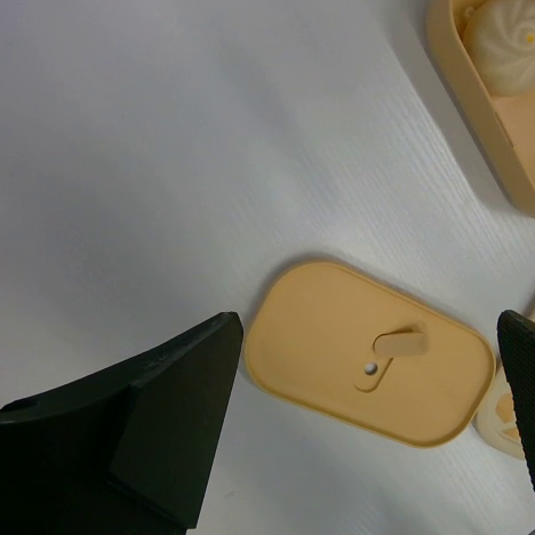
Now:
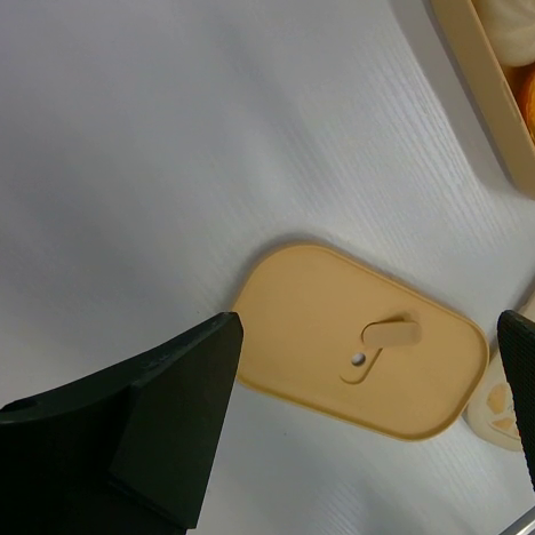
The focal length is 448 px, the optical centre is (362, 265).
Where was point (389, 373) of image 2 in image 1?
[400, 381]
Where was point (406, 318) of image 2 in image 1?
[414, 329]
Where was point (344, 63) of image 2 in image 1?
[352, 100]
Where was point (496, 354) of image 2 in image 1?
[501, 362]
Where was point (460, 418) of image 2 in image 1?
[470, 426]
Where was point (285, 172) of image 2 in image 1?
[300, 197]
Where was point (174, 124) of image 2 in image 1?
[203, 157]
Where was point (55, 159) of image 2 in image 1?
[103, 191]
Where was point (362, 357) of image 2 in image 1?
[375, 366]
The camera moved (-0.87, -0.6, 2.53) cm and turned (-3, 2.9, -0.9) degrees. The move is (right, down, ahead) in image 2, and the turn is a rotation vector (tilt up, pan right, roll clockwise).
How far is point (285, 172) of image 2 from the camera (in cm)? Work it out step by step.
Match in image 1: (300, 197)
Lens distortion: small
Without the rotation = (300, 197) rotated by (3, -2.9, 0.9) degrees = (277, 171)
Shift in x = 277 − 285 = -8 px, too small to triangulate
Depth by eye ≈ 25.6 cm
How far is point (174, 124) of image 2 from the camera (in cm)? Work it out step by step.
Match in image 1: (203, 157)
Lens distortion: small
Without the rotation = (203, 157) rotated by (3, -2.9, 0.9) degrees = (176, 127)
Shift in y = 127 − 124 = 3 px, too small to triangulate
Depth by eye ≈ 23.2 cm
